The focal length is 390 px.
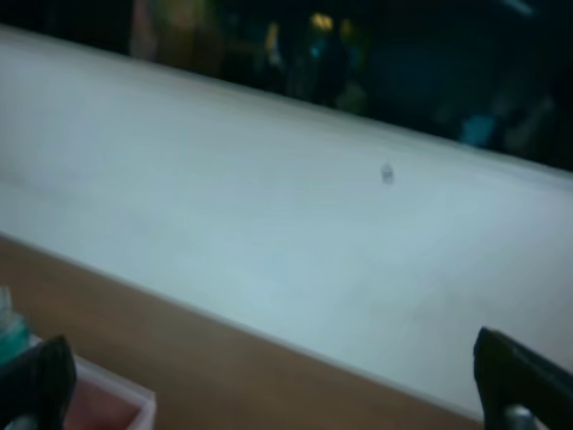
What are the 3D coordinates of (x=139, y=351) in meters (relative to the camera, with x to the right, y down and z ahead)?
(-0.220, 0.204, 0.562)

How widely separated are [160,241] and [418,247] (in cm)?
42.8

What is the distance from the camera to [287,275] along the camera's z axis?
0.638 metres

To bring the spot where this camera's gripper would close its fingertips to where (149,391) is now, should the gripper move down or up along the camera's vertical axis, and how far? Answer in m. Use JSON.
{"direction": "down", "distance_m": 0.200}

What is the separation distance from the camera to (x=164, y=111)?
1.983ft

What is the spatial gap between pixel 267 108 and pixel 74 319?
44.2 centimetres

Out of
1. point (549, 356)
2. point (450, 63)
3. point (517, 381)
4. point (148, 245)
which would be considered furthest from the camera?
point (148, 245)

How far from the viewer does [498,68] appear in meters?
0.519

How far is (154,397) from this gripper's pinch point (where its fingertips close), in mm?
480

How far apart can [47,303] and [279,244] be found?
38.7 centimetres

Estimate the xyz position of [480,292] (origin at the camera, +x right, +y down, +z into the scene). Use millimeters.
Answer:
(279, 111, 576)

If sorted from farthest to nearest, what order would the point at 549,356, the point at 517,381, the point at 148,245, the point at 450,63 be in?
the point at 148,245 → the point at 549,356 → the point at 450,63 → the point at 517,381

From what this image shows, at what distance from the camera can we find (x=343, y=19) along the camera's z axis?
538 millimetres

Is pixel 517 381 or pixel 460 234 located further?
pixel 460 234

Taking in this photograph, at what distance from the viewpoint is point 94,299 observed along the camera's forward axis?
64.1 cm

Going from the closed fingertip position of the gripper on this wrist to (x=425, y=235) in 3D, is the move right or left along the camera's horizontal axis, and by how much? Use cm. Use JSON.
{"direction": "right", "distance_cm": 20.5}

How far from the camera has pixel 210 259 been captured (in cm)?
66.3

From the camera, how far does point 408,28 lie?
526 mm

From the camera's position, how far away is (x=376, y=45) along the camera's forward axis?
539mm

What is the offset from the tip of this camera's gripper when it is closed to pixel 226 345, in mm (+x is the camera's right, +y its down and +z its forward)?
(-93, 179, 533)

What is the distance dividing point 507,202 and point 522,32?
21.5 cm

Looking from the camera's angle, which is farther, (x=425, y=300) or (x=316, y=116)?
(x=425, y=300)

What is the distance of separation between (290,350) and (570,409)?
629 millimetres

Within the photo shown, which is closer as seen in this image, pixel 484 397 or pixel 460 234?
pixel 484 397

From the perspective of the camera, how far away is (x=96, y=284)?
0.675 metres

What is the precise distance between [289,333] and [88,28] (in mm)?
613

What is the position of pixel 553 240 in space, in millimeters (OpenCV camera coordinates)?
(353, 34, 535)
